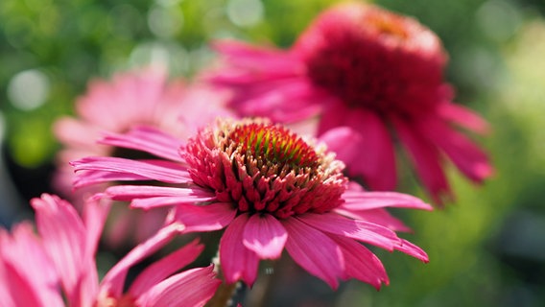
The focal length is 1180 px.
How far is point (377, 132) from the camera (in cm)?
35.4
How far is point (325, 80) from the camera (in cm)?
36.6
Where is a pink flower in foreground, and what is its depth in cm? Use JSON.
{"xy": [260, 198], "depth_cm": 25.8}
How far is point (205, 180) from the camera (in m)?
0.258
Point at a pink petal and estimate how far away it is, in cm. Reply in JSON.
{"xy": [136, 168], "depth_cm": 25.0}
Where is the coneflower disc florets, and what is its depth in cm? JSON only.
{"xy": [265, 169], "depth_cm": 26.4}
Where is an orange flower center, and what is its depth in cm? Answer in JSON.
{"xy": [273, 145], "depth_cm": 27.0}
